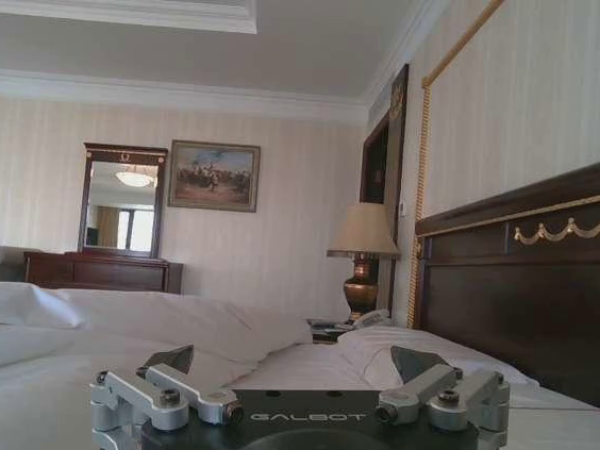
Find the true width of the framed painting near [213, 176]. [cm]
Around 78.5 cm across.
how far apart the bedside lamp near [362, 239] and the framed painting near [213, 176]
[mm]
About 1846 mm, straight-line.
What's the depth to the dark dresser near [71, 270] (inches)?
Estimated at 128.3 in.
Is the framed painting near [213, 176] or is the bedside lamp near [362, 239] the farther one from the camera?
The framed painting, by depth.
